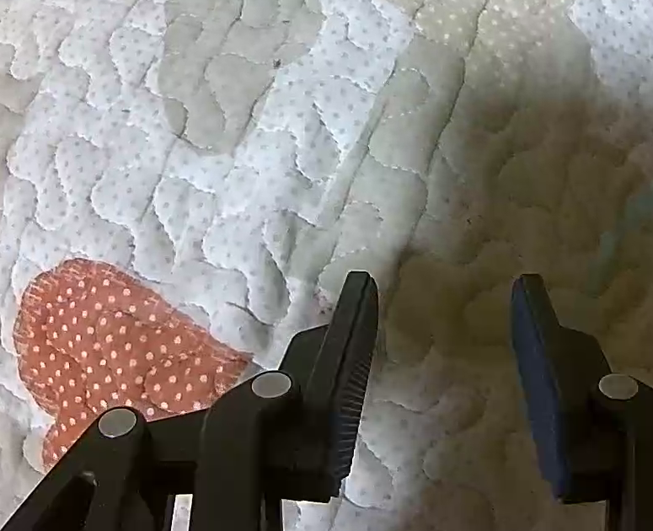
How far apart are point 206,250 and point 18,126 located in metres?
0.094

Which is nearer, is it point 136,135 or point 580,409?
point 580,409

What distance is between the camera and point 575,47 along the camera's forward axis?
0.158m

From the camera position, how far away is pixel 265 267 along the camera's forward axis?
0.155 m

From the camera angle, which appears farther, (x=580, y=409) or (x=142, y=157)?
(x=142, y=157)

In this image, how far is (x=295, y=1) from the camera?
16.9 cm

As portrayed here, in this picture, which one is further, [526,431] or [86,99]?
[86,99]

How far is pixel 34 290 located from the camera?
15.7 centimetres

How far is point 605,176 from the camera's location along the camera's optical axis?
0.152 metres

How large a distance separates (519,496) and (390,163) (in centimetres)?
11.0

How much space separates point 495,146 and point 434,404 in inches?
3.27

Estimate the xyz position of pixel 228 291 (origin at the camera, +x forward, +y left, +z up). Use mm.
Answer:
(154, 29, -8)

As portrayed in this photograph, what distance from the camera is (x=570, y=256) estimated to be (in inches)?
5.92

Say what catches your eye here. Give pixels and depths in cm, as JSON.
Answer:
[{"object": "heart-print quilt", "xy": [248, 89], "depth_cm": 16.5}]

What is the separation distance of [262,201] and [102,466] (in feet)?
0.337

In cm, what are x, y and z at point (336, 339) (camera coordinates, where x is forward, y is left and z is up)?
(9.9, -0.2, -1.4)

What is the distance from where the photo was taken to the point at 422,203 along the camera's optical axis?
0.513 feet

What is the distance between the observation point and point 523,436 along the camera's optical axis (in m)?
0.143
